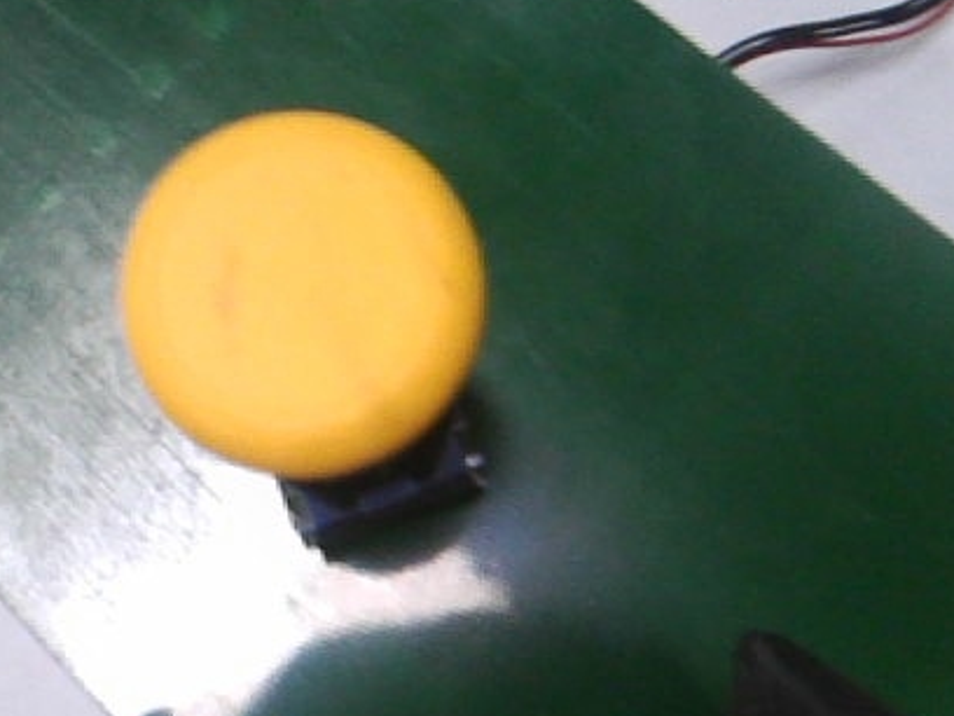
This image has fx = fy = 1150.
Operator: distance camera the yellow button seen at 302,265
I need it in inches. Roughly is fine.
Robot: It's roughly 4 in from the lens.
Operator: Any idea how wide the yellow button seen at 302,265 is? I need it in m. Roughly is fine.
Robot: Around 0.03 m across.
